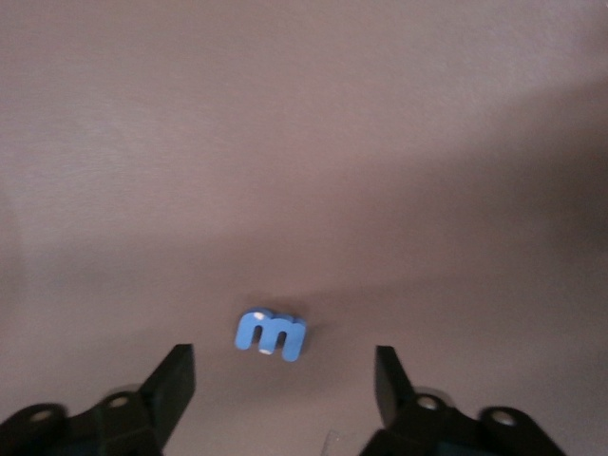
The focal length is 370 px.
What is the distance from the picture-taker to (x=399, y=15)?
18.0cm

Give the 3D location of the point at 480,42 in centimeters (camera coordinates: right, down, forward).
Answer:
(8.6, -9.4, 18.1)

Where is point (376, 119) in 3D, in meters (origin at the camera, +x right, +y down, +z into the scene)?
(0.036, -0.058, 0.189)

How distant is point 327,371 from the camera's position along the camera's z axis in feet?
0.706

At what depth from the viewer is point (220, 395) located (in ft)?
0.721

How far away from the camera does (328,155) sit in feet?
0.632

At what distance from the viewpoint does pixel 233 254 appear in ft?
0.668

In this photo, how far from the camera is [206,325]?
0.695 feet

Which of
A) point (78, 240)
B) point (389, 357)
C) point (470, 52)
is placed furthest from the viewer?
point (78, 240)

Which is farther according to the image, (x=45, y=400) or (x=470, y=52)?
(x=45, y=400)

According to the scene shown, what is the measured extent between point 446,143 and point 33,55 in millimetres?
217

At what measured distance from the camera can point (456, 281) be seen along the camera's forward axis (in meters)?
0.204

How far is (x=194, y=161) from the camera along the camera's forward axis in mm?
195

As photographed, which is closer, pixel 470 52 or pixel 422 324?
pixel 470 52

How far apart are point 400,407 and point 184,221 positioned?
14.3cm

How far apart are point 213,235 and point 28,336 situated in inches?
5.07

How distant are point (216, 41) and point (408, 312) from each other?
17.6 centimetres

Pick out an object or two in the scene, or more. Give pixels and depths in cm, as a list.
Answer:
- small blue lowercase letter (272, 336): 20.2 cm
